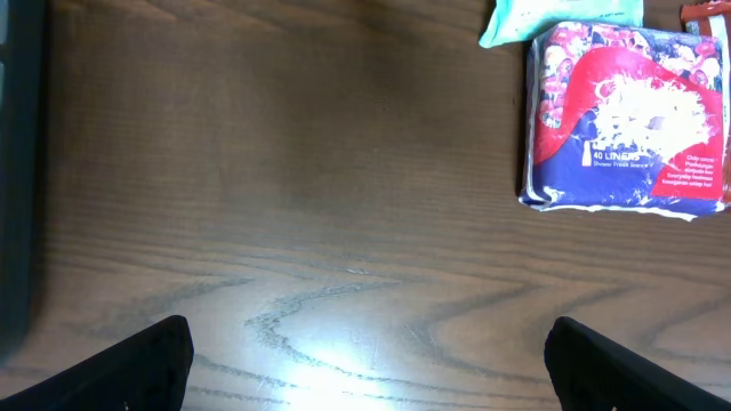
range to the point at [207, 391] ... 26 cm
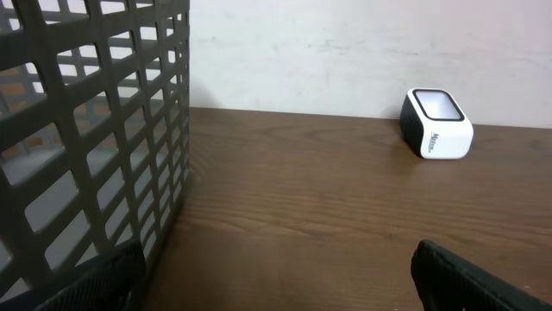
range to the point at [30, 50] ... 9 cm
